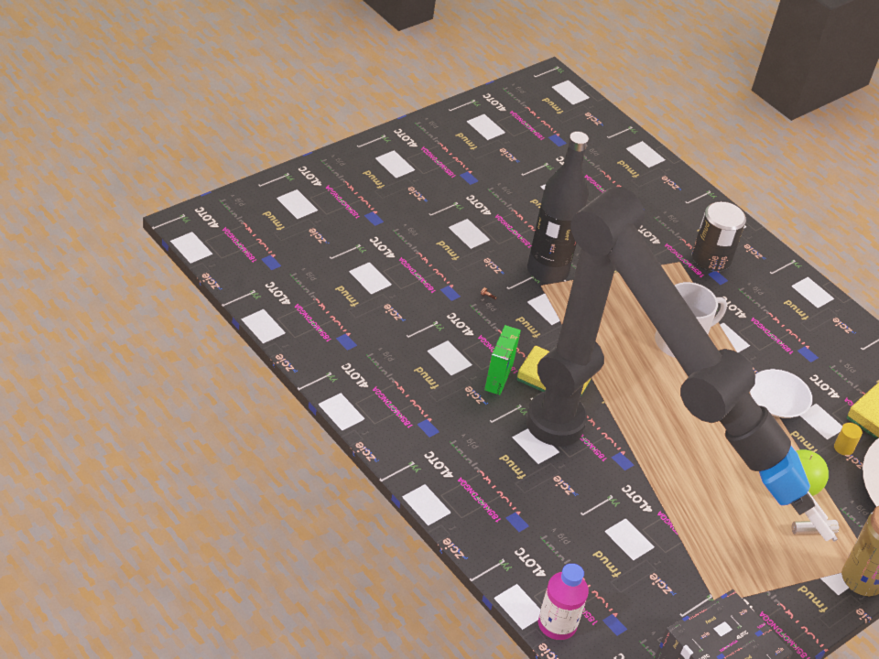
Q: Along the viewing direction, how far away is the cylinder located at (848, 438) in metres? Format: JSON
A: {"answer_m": 2.61}
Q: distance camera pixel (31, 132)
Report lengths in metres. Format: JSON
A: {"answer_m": 4.13}
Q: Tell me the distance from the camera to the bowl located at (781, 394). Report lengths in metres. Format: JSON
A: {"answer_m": 2.71}
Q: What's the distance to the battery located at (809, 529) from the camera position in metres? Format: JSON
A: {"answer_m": 2.50}
